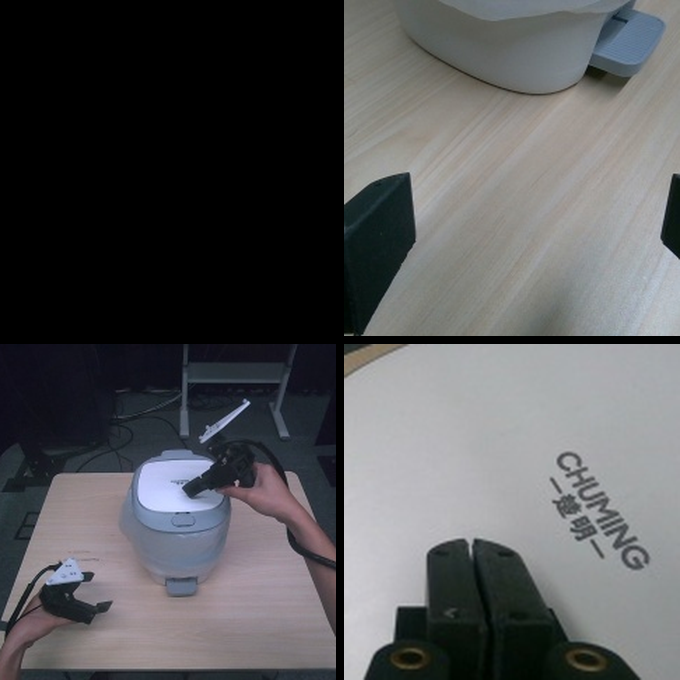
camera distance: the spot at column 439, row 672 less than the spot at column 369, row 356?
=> Yes.
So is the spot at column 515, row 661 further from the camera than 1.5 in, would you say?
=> Yes.
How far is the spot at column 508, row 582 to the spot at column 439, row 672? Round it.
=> 1 in.
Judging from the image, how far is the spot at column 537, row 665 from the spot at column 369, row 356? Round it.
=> 20 in.
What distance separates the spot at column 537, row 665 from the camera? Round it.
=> 3 in.
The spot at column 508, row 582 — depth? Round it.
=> 3 in.
